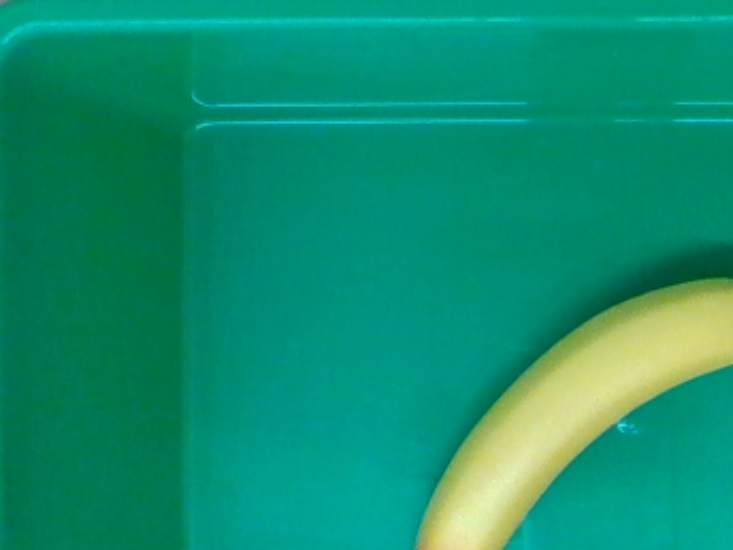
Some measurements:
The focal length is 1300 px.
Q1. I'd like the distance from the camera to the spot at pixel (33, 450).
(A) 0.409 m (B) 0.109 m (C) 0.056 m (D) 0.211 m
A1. (A) 0.409 m

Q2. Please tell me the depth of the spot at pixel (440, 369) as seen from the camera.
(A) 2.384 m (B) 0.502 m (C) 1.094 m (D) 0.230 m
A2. (B) 0.502 m

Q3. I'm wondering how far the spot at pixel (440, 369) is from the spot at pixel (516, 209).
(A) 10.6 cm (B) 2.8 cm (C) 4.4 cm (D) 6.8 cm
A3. (D) 6.8 cm

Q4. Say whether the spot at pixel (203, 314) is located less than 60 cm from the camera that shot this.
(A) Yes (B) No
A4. (A) Yes

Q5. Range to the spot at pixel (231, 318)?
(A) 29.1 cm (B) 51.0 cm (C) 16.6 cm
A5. (B) 51.0 cm

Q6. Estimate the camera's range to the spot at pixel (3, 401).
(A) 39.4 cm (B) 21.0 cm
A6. (A) 39.4 cm

